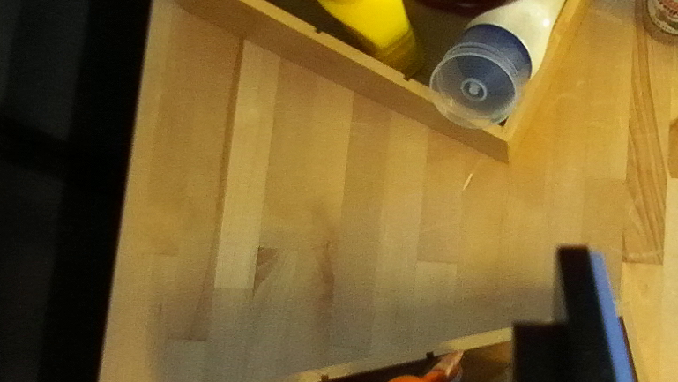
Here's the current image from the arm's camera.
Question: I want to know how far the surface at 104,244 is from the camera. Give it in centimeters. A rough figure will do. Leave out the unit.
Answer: 88

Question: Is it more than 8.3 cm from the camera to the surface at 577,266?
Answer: yes

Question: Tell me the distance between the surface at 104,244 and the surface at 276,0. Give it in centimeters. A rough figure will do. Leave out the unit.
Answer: 33

